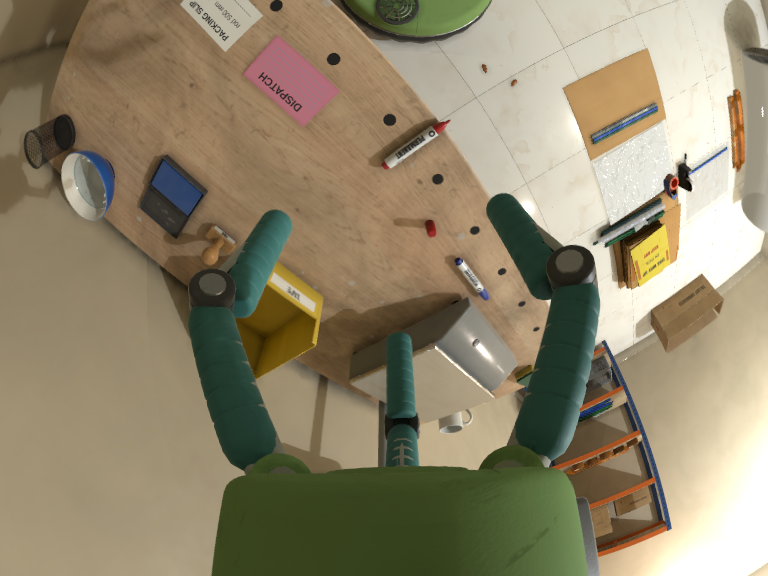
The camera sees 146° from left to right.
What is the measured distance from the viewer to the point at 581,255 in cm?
6.6

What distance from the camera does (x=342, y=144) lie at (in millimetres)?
409

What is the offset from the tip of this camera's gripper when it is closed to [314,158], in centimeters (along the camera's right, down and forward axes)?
(-10.9, -18.9, 29.3)

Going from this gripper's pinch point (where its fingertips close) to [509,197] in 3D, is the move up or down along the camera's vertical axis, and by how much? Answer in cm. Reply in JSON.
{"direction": "up", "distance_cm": 2.6}

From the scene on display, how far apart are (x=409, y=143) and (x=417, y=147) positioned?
0.01 meters

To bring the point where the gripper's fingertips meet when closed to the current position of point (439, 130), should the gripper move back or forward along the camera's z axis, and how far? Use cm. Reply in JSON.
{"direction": "forward", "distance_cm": 25.0}

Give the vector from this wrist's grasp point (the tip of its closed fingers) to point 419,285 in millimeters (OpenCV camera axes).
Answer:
(67, 3, 468)

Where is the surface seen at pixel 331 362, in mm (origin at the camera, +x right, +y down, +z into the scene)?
(-141, 200, 786)

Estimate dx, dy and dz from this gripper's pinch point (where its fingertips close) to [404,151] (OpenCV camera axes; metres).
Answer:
(0.026, -0.187, 0.272)

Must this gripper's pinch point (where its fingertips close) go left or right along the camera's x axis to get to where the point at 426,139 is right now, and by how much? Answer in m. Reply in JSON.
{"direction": "right", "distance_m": 0.056}

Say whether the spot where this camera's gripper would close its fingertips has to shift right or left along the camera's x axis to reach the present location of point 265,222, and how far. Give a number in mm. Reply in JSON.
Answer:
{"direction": "left", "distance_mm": 48}

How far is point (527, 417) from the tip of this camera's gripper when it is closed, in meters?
0.09

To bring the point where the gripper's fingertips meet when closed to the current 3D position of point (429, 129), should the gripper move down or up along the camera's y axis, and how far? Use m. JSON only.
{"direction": "up", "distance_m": 0.214}

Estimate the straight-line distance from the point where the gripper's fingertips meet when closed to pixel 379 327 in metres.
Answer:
0.56

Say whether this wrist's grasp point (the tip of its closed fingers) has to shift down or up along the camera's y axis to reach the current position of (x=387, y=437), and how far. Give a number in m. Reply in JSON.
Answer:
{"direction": "down", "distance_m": 0.077}

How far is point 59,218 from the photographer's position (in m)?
0.36

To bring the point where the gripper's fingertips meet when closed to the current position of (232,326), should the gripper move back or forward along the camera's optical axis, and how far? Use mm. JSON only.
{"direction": "back", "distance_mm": 58}

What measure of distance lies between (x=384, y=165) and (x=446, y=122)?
11.1 cm

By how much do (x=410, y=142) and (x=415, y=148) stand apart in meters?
0.01

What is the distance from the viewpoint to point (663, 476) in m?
1.41
